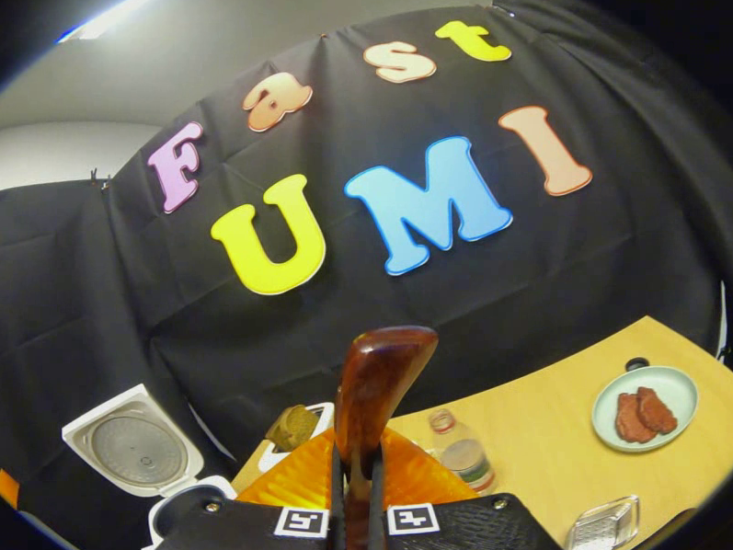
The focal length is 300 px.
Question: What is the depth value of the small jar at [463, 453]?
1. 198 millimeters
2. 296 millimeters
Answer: 2

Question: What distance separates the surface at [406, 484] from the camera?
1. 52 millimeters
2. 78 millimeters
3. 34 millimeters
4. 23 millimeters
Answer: 2

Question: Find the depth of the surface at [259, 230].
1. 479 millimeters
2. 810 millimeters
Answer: 2

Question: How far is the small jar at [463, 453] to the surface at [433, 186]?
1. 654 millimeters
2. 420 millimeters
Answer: 1

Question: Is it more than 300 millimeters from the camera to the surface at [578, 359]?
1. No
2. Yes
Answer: 2

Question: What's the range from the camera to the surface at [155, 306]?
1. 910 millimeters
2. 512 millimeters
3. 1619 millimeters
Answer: 1

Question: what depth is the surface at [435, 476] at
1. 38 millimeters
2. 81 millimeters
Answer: 2

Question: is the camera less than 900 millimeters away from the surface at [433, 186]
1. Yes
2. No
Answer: 1

